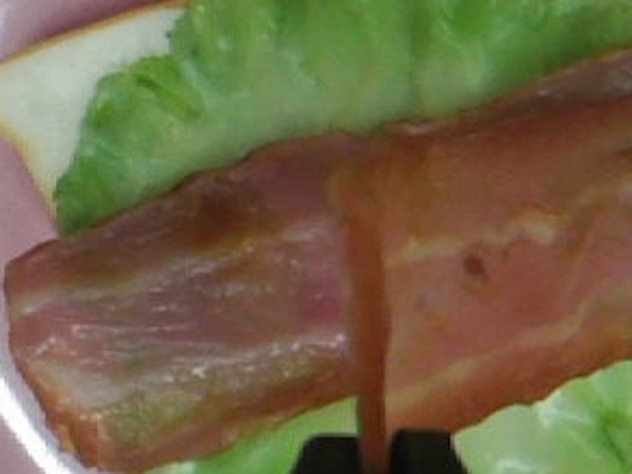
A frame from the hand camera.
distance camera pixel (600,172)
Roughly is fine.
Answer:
approx. 162 millimetres
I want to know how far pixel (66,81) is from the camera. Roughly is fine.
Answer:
approx. 178 millimetres
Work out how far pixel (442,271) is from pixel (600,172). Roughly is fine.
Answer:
approx. 29 millimetres
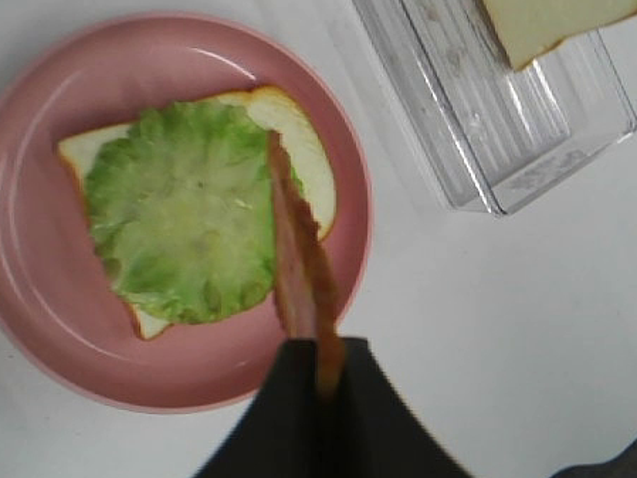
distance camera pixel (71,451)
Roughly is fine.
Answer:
approx. 362 millimetres
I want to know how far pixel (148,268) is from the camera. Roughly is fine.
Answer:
approx. 348 millimetres
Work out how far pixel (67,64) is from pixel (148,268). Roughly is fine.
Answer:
approx. 111 millimetres
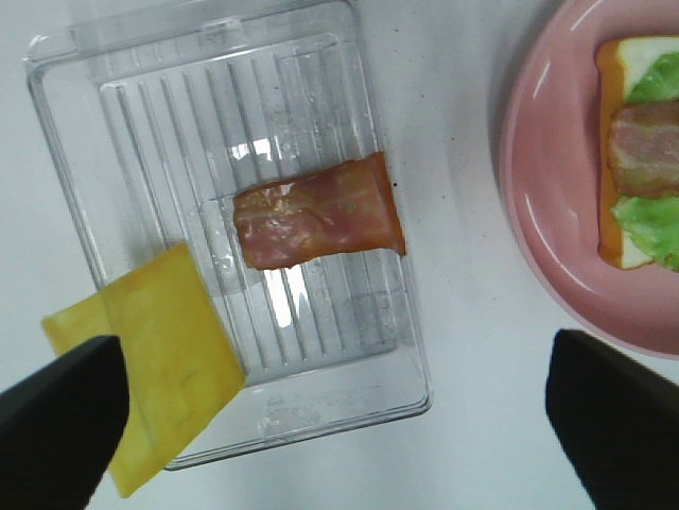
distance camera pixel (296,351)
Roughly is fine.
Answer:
approx. 289 millimetres
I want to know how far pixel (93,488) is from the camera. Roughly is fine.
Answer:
approx. 105 millimetres
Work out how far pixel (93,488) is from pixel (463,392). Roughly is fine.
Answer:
approx. 232 millimetres
